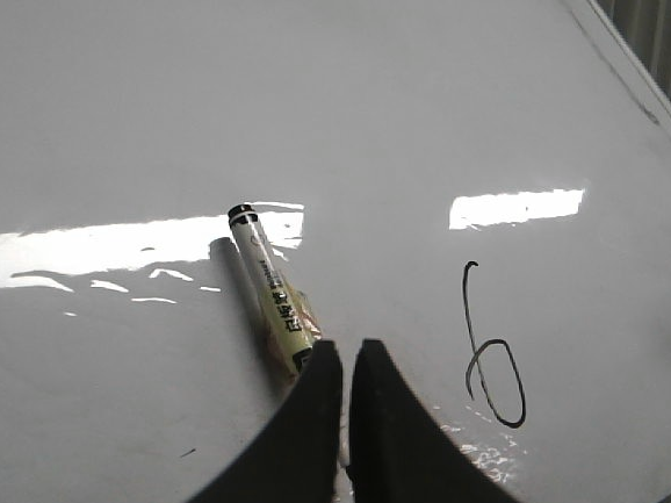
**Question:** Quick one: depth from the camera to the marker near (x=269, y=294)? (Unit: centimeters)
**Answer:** 27.0 cm.

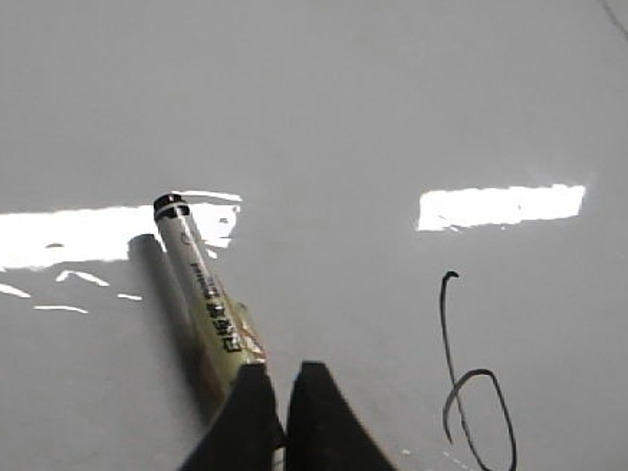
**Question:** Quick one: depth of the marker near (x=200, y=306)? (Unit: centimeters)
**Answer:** 26.7 cm.

